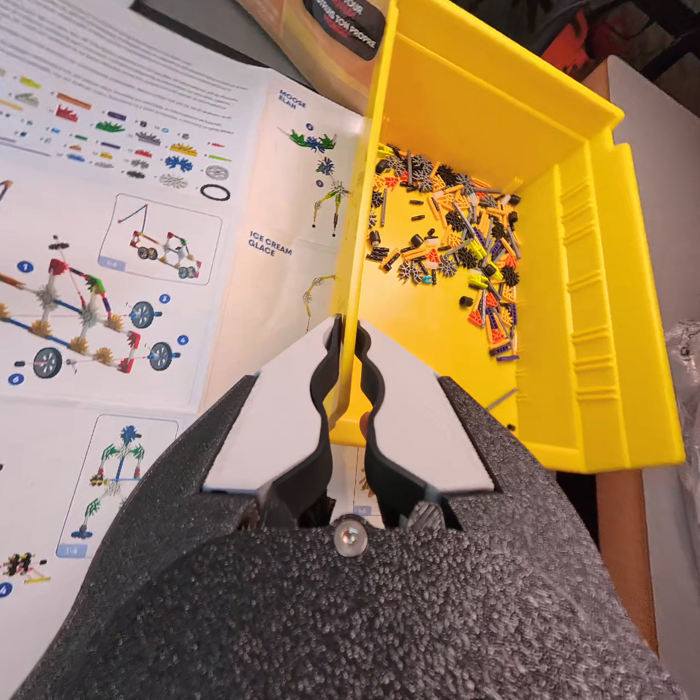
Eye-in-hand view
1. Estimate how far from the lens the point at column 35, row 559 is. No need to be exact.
Around 15 cm
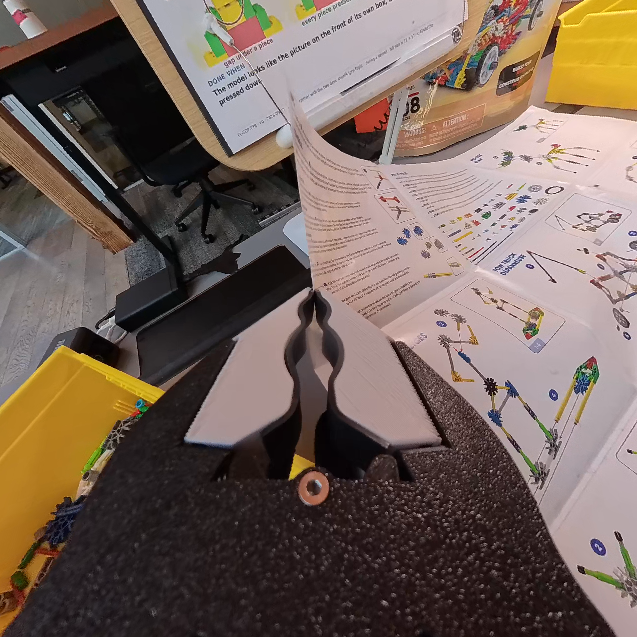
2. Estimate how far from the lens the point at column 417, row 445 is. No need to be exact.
Around 6 cm
